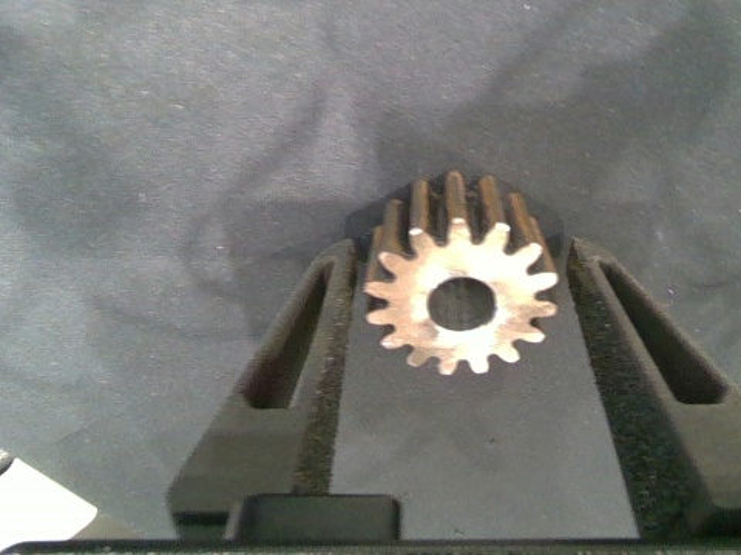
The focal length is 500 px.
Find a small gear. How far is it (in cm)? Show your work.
Position in the image: (480, 267)
Endpoints: (366, 272), (554, 272)
Apparent size = 554 - 366 = 188 px
Physical size: about 3.8 cm
Depth = focal length * physical size / apparent size = 500 * 3.8 / 188 = 10.1 cm
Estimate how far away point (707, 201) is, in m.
0.123
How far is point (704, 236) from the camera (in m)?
0.129
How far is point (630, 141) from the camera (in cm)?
11.5
